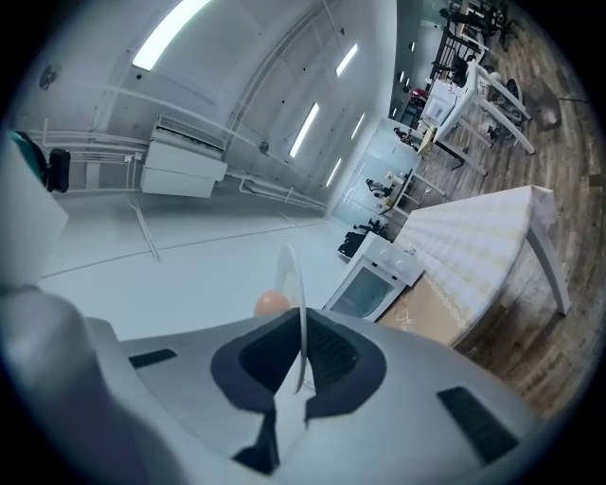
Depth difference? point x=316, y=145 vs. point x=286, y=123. ~1.58 m
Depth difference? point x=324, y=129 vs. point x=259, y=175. ~0.90 m
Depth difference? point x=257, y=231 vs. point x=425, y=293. ~1.53 m
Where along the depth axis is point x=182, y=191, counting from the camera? ~1.28 m
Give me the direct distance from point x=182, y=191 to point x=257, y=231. ~1.05 m
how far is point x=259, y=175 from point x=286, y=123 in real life ~1.41 m
